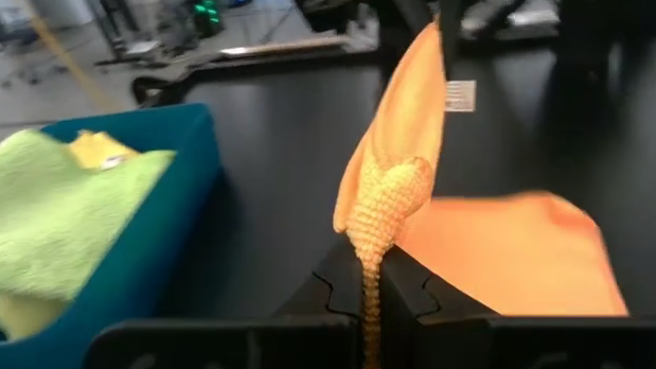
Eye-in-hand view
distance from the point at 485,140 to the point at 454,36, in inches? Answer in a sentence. distance from the point at 485,140 to the point at 454,36 is roughly 5.9 inches
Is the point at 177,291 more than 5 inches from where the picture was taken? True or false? True
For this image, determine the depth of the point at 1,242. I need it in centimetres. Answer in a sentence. In camera coordinates, the point at 1,242 has a depth of 22.2 centimetres.
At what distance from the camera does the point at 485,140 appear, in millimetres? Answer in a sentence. From where the picture was taken, the point at 485,140 is about 335 millimetres away.
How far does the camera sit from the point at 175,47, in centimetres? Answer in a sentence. The depth of the point at 175,47 is 424.8 centimetres.
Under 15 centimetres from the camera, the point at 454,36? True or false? False
